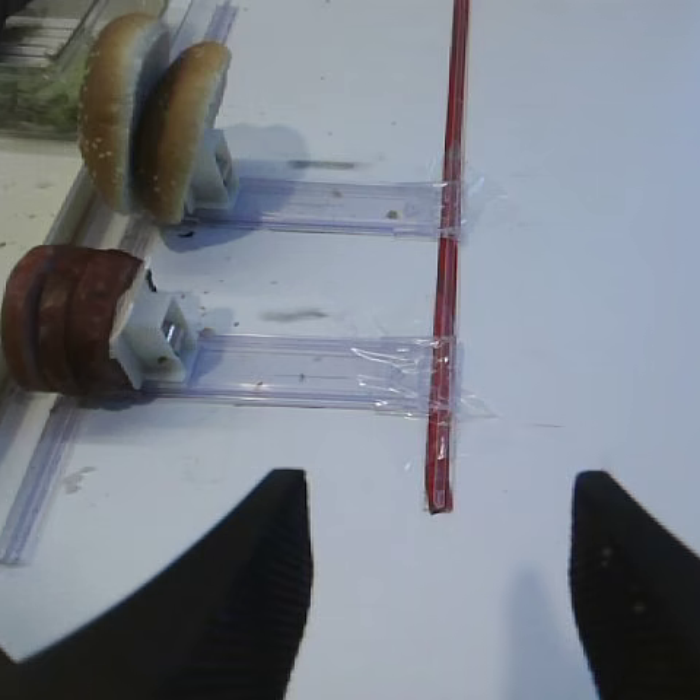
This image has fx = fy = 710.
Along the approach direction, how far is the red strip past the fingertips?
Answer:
~0.245 m
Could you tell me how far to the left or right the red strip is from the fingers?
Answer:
0.004 m to the right
